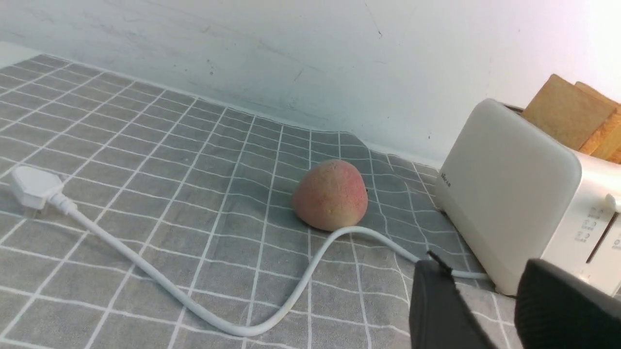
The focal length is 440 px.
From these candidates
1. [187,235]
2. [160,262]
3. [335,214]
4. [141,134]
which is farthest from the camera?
[141,134]

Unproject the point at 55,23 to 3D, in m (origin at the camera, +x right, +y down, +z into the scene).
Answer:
(-0.385, -0.235, 0.657)

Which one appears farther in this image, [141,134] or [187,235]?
[141,134]

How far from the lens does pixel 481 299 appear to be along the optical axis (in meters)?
0.43

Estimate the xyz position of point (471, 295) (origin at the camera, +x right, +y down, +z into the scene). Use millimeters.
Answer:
(156, 115, 435)

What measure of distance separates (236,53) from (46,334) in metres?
0.51

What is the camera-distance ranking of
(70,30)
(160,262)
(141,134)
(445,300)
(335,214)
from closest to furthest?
1. (445,300)
2. (160,262)
3. (335,214)
4. (141,134)
5. (70,30)

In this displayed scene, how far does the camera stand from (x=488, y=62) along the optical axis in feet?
2.26

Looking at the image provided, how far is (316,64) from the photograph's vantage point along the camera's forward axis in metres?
0.69

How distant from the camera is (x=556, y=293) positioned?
0.10m

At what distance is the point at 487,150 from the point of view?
0.51 m

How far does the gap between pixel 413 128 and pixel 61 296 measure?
585 millimetres

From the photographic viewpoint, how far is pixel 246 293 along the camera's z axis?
0.34 metres

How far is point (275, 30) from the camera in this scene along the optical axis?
0.66 meters

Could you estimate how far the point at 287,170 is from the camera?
22.47 inches

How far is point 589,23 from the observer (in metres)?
0.66

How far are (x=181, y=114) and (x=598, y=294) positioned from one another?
59.2cm

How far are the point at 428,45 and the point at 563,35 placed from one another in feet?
0.67

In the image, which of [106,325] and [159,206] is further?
[159,206]

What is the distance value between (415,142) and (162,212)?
0.48 metres

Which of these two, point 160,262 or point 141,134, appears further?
point 141,134

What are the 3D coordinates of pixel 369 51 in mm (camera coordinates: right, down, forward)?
(87, -200, 679)

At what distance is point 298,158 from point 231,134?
10.1cm
